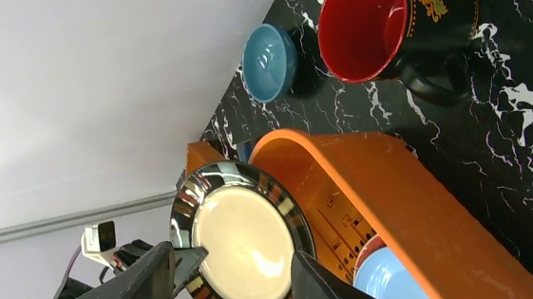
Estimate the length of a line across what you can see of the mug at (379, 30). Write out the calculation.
True size ≈ 14.6 cm
Opposite edges: (319, 23), (469, 42)
Size in the image = √((469 − 319)² + (42 − 23)²) = 151 px
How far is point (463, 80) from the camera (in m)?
0.360
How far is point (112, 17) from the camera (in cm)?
50.6
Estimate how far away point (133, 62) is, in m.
0.598
